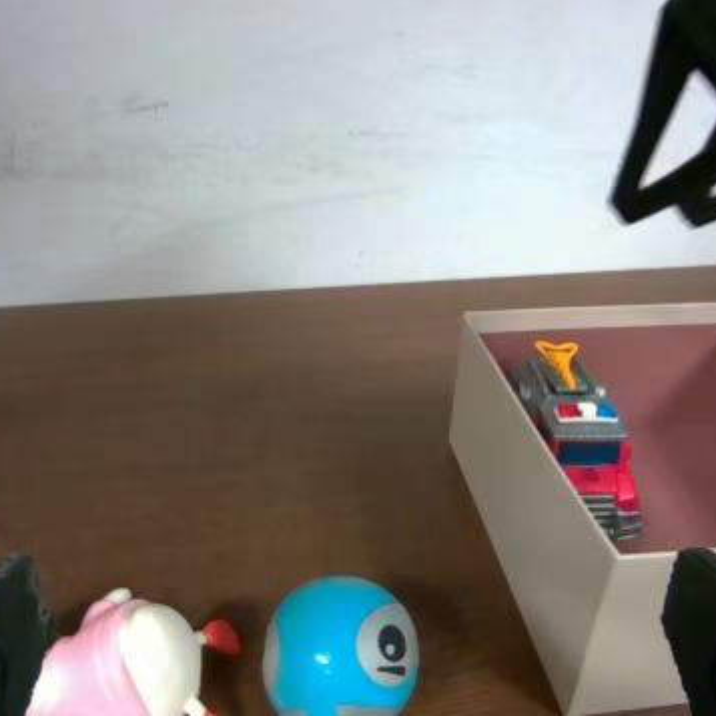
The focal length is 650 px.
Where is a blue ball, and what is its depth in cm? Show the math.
Pixel: (341, 652)
Edge pixels: (265, 645), (418, 645)
Size in pixels = 418 − 265 = 153 px
True size ≈ 5.5 cm
Depth = focal length × true size / size in pixels = 650 × 5.5 / 153 = 23.4 cm
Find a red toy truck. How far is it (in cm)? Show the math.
Pixel: (572, 412)
Edge pixels: (536, 353), (641, 524)
Size in pixels = √((641 − 536)² + (524 − 353)²) = 201 px
True size ≈ 10.5 cm
Depth = focal length × true size / size in pixels = 650 × 10.5 / 201 = 34.0 cm
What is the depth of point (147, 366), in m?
0.49
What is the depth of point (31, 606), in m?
0.09
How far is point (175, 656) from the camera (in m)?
0.24
